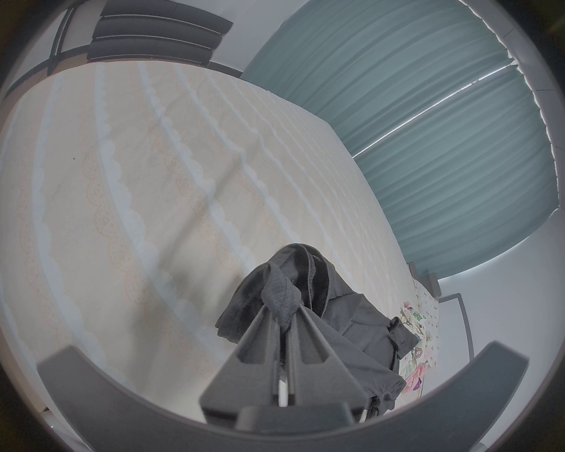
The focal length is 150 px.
What's the camera depth reading for the point at (x=396, y=299) in cm? A rough figure will do. Format: JSON
Answer:
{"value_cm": 49}
Work out how far the point at (x=200, y=202) is from the camera's viewpoint. Report lengths in cm. A rough figure will do. Format: JSON
Answer:
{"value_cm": 14}
Could you estimate how far the point at (x=297, y=205) is from the camera in cm? A rough figure will do. Format: JSON
Answer:
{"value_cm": 24}
Please tell me whether the point at (x=326, y=129) or the point at (x=371, y=126) is farther from the camera. Format: JSON
Answer:
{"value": "point at (x=371, y=126)"}
How far back from the lens is the point at (x=381, y=141) in cm? A rough figure will do. Format: JSON
Answer:
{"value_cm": 108}
